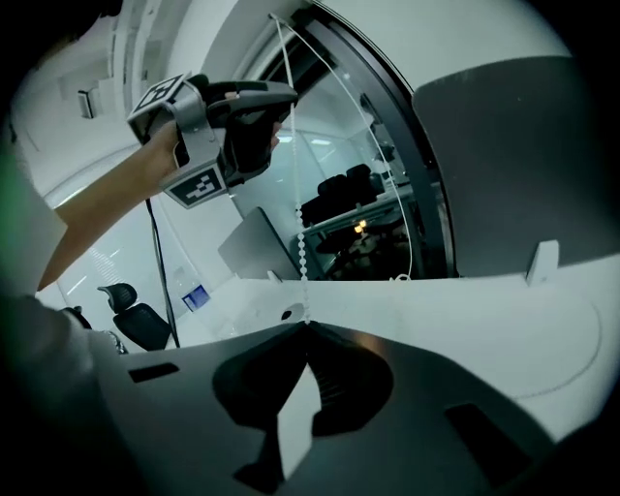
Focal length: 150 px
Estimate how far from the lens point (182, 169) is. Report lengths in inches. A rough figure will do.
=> 3 inches
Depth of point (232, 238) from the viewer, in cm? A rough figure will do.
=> 60 centimetres
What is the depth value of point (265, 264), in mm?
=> 515 millimetres
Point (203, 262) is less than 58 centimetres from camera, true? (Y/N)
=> N
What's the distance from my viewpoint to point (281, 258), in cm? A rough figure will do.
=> 42 centimetres
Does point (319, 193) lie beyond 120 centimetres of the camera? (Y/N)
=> Y
